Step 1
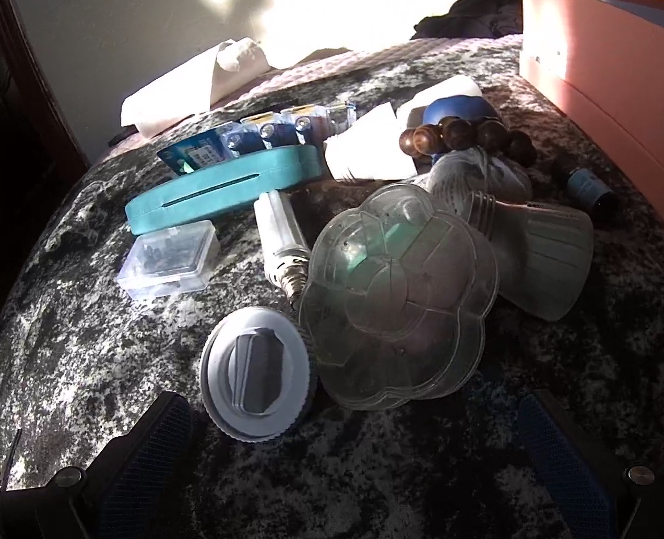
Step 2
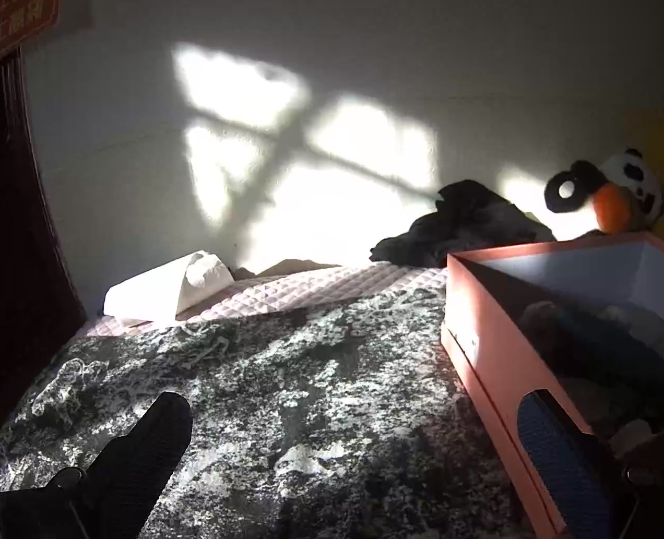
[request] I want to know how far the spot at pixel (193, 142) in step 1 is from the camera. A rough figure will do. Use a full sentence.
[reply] The depth of the spot at pixel (193, 142) in step 1 is 28 cm.
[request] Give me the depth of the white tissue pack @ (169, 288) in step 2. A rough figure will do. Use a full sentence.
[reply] The range from the camera to the white tissue pack @ (169, 288) in step 2 is 62 cm.
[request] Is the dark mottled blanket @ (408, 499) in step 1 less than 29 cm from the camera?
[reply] Yes.
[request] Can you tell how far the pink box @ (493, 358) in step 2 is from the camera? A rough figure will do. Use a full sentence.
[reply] The camera sees the pink box @ (493, 358) in step 2 at a depth of 32 cm.
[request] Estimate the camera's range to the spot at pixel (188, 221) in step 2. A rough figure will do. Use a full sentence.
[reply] Looking through the camera, the spot at pixel (188, 221) in step 2 is about 78 cm away.
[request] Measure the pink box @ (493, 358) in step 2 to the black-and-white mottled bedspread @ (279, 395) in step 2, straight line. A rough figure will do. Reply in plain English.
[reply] Straight-line distance, the pink box @ (493, 358) in step 2 to the black-and-white mottled bedspread @ (279, 395) in step 2: 25 cm.
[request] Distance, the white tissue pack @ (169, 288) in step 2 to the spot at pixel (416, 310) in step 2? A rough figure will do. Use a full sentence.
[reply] The distance from the white tissue pack @ (169, 288) in step 2 to the spot at pixel (416, 310) in step 2 is 41 cm.
